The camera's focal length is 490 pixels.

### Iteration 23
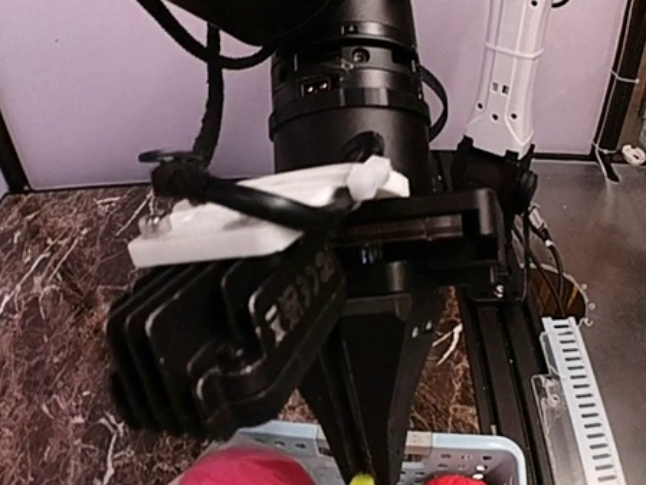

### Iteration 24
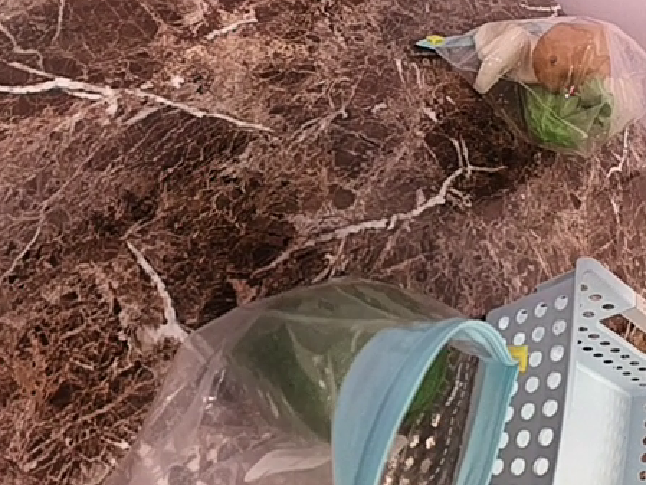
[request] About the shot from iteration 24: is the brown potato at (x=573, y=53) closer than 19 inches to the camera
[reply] yes
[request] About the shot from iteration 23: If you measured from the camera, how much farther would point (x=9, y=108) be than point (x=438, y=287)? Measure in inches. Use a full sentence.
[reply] With point (x=438, y=287) set to zero depth, point (x=9, y=108) sits at 21.3 inches.
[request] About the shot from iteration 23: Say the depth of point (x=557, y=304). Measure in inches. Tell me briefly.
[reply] In camera coordinates, point (x=557, y=304) has a depth of 19.6 inches.
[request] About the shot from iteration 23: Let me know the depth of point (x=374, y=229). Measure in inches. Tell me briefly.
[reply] From the lens, point (x=374, y=229) is about 5.7 inches away.
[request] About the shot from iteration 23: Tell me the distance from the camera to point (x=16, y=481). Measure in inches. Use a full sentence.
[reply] From the look of it, point (x=16, y=481) is 14.4 inches from the camera.
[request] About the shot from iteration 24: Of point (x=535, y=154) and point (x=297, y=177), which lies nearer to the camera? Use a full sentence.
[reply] Comparing point (x=535, y=154) with point (x=297, y=177), the nearer to the camera is point (x=297, y=177).
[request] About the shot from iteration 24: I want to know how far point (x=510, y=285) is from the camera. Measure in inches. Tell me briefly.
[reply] The z-distance from the camera to point (x=510, y=285) is 13.0 inches.
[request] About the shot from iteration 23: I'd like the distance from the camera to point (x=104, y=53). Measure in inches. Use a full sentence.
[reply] From the look of it, point (x=104, y=53) is 25.5 inches from the camera.
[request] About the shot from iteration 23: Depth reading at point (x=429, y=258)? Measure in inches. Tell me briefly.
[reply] Measured from the camera, point (x=429, y=258) is 6.1 inches away.
